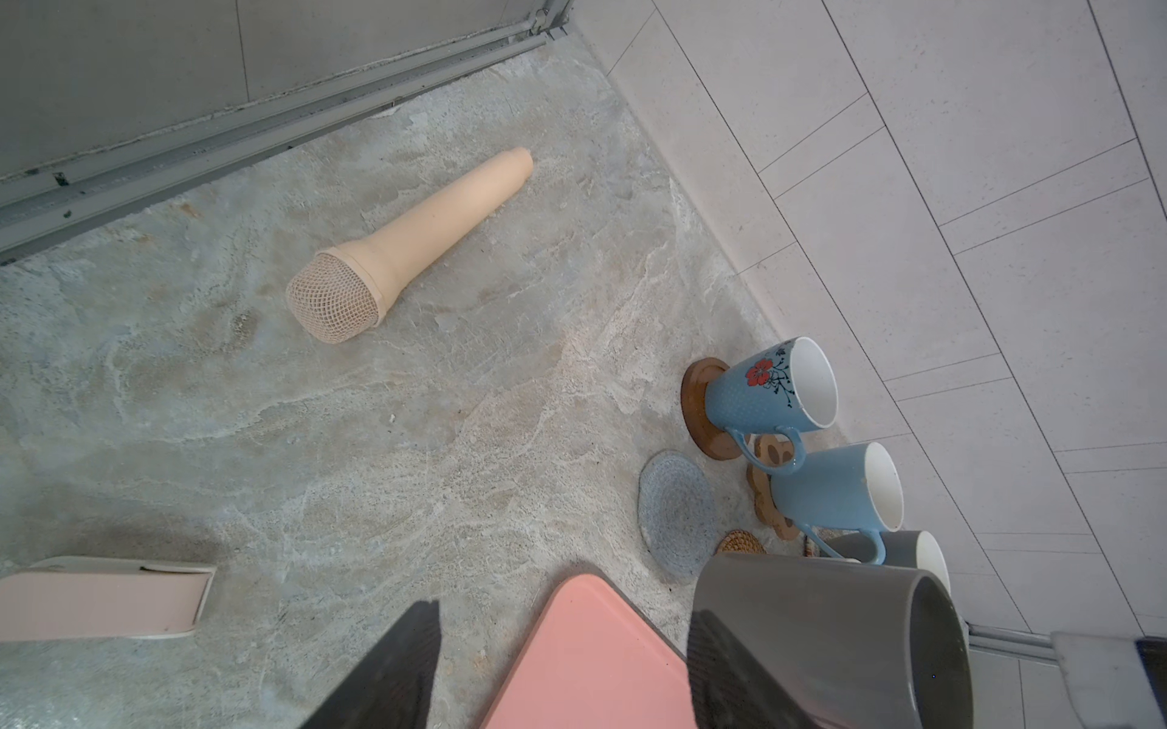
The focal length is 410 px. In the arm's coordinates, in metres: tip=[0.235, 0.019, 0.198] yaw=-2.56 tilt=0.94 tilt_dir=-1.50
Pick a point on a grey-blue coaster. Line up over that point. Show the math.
Grey-blue coaster: pixel (675, 514)
Going straight down, the gripper lands at: (378, 568)
Offset right in the picture ~ 0.257 m
Offset up in the picture ~ 0.032 m
Picture right, in the arm's axes = (cos(yaw), sin(yaw)) = (cos(-2.56), sin(-2.56)) = (-0.836, -0.549)
Picture up, in the arm's axes = (-sin(yaw), cos(yaw)) = (0.549, -0.836)
Move = offset right * picture right + offset up * picture up = 0.257 * (-0.836, -0.549) + 0.032 * (0.549, -0.836) = (-0.197, -0.168) m
Goal = tip + move = (0.235, 0.019) + (-0.197, -0.168) = (0.038, -0.149) m
Length of the move = sqrt((-0.197)**2 + (-0.168)**2) = 0.259 m
Lined up to begin with (within 0.02 m)? 0.259 >= 0.02, so no
